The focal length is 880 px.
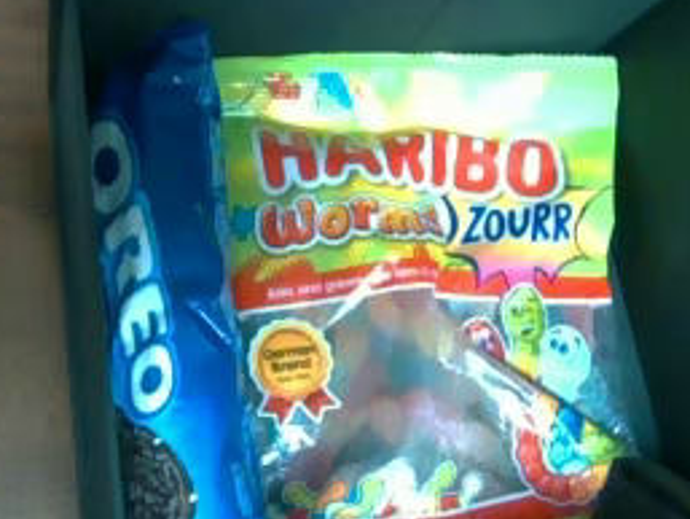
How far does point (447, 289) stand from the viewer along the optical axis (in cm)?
28.9

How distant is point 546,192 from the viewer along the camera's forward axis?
12.20 inches

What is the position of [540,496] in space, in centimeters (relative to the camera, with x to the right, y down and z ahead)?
(5.6, 7.0, 28.2)

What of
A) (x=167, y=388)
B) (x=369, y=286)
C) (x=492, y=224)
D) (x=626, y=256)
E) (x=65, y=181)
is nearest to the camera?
(x=167, y=388)

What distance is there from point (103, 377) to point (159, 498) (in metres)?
0.042

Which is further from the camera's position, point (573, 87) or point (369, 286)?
point (573, 87)

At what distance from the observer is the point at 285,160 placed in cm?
28.5

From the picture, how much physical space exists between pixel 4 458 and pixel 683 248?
0.731 feet

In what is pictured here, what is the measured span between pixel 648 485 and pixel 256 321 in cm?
18.9

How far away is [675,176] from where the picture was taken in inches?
11.89

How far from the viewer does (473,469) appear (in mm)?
275

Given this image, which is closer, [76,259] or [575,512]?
[76,259]

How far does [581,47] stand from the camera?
317mm

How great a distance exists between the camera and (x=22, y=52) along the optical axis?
284 mm

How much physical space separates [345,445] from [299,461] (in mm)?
14

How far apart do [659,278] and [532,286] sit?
1.65 inches

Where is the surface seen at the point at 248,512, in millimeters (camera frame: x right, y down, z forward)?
(-27, 67, 236)

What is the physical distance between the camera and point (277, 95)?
0.286 m

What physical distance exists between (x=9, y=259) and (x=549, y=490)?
0.593 ft

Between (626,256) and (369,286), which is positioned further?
(626,256)

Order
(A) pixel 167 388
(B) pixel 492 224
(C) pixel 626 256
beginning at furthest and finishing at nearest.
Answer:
(C) pixel 626 256, (B) pixel 492 224, (A) pixel 167 388

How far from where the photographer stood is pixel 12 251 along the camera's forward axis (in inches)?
10.56

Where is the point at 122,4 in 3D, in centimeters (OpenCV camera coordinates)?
(-6.2, -7.1, 23.1)
